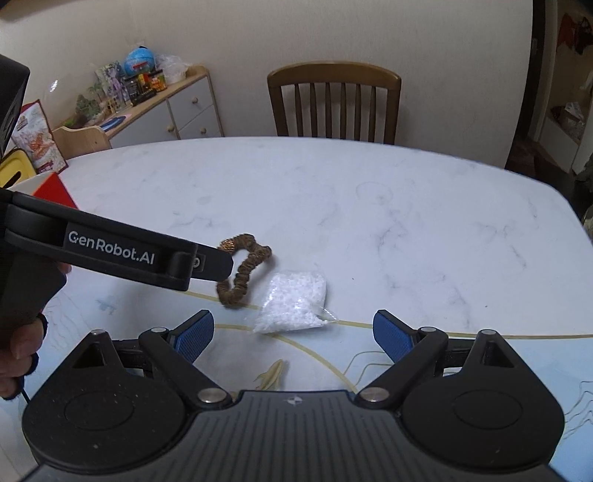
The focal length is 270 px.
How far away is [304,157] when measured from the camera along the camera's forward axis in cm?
38.0

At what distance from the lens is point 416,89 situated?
82.8cm

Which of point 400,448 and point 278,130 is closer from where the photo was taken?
point 400,448

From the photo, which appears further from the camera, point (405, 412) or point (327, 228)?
point (327, 228)

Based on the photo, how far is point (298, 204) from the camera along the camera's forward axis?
0.312m

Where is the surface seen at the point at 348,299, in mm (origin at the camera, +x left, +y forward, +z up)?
(-45, 224, -43)

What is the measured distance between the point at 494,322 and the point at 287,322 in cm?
17.8

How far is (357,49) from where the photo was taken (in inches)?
30.54

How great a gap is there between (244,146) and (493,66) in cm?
96.5

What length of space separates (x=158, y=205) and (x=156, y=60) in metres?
0.964

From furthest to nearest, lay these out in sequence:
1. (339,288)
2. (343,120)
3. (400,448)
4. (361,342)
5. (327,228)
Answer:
(343,120)
(327,228)
(339,288)
(361,342)
(400,448)

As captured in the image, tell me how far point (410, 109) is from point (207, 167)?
858 mm

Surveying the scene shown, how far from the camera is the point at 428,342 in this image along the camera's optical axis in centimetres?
8.0

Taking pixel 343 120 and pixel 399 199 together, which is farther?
pixel 343 120

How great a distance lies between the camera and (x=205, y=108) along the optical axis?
0.983 m

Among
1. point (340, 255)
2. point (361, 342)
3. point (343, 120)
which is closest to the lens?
point (361, 342)

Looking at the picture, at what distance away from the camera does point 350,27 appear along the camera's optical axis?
717 millimetres

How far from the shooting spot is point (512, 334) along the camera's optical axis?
17.5 cm

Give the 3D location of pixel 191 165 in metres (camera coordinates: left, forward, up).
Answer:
(0.163, 0.409, 0.131)

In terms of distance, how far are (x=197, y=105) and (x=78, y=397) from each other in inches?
43.48

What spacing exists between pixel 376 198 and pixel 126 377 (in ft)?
0.980

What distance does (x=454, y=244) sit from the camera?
9.79 inches

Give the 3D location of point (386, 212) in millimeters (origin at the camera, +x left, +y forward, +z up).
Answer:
(-100, 289, 38)
